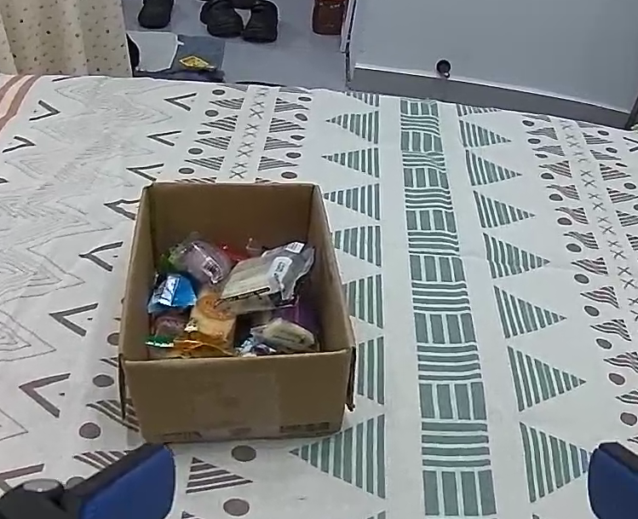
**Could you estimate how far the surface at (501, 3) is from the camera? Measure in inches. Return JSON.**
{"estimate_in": 64.4}

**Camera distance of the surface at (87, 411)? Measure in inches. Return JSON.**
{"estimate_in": 17.8}

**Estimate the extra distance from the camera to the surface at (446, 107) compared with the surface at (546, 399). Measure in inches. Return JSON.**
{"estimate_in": 14.5}

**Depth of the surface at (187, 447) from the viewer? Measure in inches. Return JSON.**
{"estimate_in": 17.3}

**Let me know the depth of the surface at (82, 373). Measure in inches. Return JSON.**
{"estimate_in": 18.7}

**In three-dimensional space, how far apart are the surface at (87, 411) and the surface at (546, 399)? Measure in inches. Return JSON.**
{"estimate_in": 14.5}

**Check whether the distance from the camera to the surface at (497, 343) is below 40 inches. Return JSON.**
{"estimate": true}

